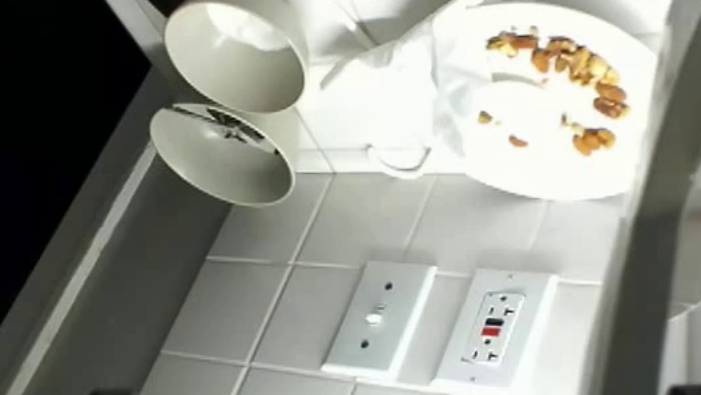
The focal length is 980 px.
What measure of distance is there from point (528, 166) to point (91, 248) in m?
0.49

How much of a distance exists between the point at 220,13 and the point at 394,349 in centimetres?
31.0

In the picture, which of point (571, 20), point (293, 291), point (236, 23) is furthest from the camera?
point (293, 291)

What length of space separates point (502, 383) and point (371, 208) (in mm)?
243

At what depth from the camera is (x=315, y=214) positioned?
95.8cm

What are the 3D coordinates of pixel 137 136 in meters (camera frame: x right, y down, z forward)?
(-0.255, -0.074, 1.159)

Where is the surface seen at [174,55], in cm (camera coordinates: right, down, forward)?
(-14.8, -11.9, 82.0)

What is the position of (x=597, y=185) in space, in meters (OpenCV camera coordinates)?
(0.198, -0.008, 0.834)

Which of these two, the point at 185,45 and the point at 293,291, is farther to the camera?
the point at 293,291

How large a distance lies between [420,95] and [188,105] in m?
0.21

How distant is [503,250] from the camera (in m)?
0.84

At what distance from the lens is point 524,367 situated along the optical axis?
29.83 inches

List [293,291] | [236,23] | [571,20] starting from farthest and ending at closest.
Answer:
[293,291] → [236,23] → [571,20]

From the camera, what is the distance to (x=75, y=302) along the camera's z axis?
1.02 metres

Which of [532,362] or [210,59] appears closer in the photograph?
[532,362]

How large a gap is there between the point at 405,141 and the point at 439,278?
0.451ft

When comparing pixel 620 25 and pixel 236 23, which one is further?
pixel 236 23

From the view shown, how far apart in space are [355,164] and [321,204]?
0.166 ft

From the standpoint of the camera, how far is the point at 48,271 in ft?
3.48

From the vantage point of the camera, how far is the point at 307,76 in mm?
795

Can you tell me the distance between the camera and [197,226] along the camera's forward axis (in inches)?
40.05

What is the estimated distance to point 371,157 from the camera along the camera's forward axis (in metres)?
0.94

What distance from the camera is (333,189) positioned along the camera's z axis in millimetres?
970
